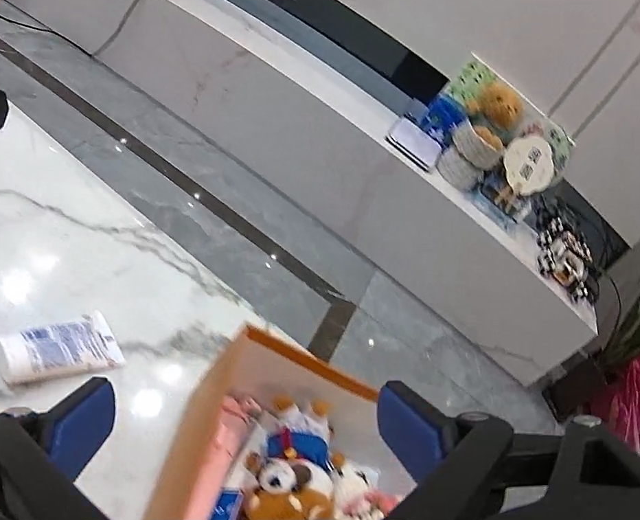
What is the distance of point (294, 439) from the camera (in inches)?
15.03

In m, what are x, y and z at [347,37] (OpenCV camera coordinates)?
(0.094, -0.653, 1.426)

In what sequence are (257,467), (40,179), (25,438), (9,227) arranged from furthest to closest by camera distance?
(40,179) → (9,227) → (257,467) → (25,438)

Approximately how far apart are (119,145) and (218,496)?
3.484ft

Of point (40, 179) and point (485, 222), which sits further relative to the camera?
point (485, 222)

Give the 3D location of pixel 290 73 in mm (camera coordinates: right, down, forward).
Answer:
(-67, -472, 1254)

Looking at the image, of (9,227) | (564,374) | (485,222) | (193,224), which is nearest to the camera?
(9,227)

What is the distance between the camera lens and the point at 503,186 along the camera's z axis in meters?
1.320

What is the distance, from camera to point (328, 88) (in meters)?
1.312

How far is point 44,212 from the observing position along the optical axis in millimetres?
475

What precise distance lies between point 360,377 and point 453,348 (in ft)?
1.242

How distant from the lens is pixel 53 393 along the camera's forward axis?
366 millimetres

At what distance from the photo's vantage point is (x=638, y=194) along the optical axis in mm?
1295

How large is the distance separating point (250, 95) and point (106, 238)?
0.894 meters

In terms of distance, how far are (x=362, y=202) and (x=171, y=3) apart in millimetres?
741

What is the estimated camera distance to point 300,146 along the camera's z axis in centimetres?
132.5

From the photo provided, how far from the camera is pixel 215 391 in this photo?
0.353 m

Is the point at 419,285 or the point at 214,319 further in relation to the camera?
the point at 419,285

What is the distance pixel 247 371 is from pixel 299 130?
989mm

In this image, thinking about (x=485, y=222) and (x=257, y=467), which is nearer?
(x=257, y=467)

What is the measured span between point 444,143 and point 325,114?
1.228 feet

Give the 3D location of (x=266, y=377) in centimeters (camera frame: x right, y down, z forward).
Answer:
(-4.3, 9.5, 41.0)

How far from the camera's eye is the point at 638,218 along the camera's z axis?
4.354 ft
